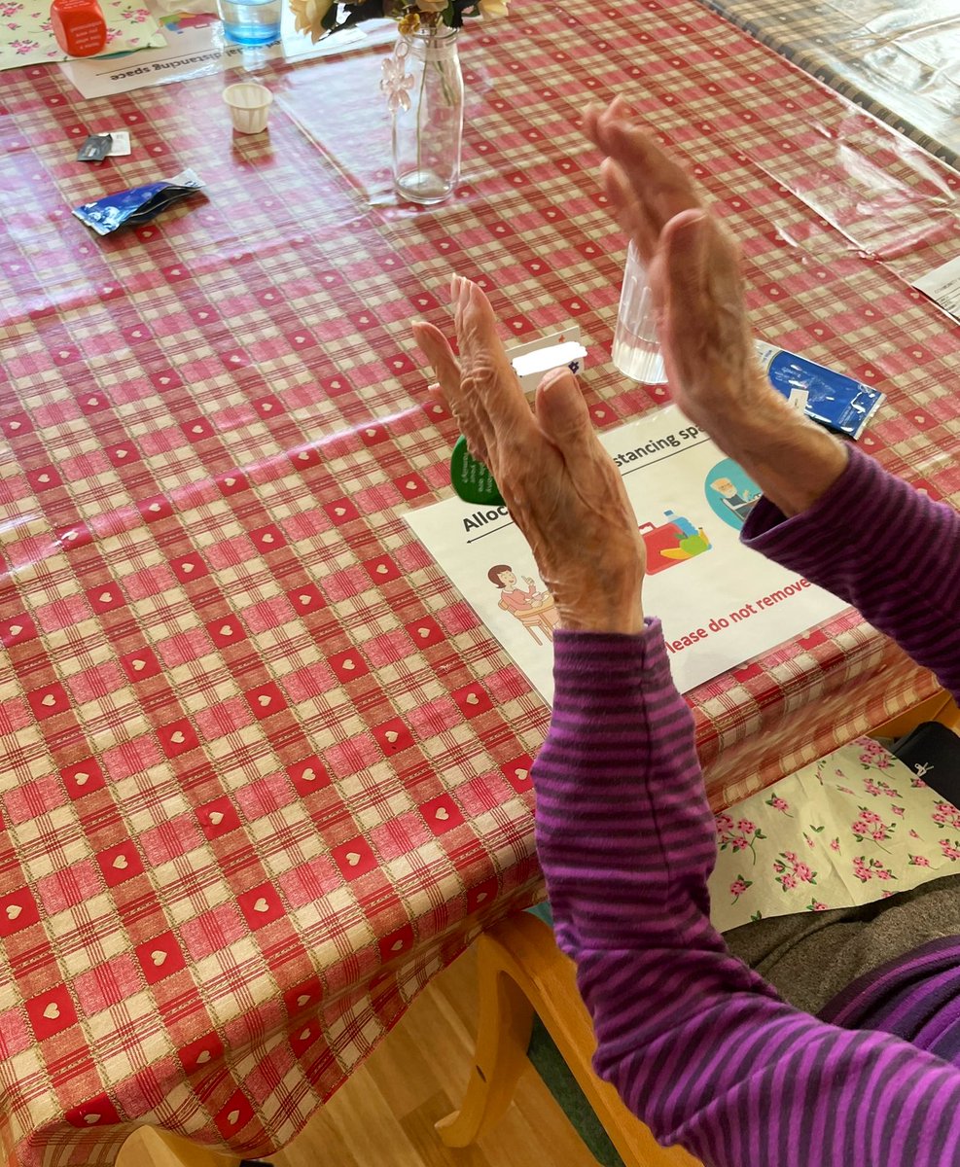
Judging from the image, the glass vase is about 12.5 centimeters long.
